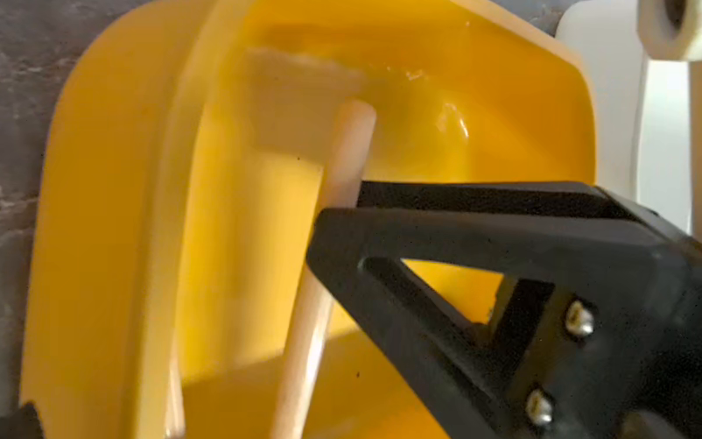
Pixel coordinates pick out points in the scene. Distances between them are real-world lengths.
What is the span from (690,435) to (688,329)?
1.8 centimetres

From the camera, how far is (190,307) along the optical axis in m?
0.175

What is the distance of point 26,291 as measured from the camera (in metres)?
0.139

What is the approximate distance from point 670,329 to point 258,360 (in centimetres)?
12.4

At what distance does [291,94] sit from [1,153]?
0.094 meters

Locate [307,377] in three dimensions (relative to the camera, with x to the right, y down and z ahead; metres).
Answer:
(-0.013, 0.039, 0.170)

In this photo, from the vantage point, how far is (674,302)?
0.118 meters

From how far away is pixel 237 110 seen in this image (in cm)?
17.8

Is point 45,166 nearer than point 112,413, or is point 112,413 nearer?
point 112,413

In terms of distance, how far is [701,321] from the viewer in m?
0.122

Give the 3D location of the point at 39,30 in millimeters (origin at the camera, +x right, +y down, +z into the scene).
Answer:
(-73, -42, 129)

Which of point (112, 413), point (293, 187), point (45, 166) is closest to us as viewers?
point (112, 413)

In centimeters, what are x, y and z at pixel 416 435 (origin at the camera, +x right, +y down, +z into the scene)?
(2.2, 7.0, 23.0)

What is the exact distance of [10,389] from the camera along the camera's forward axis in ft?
0.461

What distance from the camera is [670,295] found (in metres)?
0.117

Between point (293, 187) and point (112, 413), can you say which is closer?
point (112, 413)

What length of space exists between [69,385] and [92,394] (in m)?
0.010

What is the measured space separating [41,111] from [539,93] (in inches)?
8.03

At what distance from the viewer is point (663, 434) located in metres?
0.096

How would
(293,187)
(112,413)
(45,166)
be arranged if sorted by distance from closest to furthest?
(112,413) → (45,166) → (293,187)

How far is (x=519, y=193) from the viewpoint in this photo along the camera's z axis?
0.496 feet

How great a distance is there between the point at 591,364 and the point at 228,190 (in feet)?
0.351

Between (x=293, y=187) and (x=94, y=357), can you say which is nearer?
(x=94, y=357)
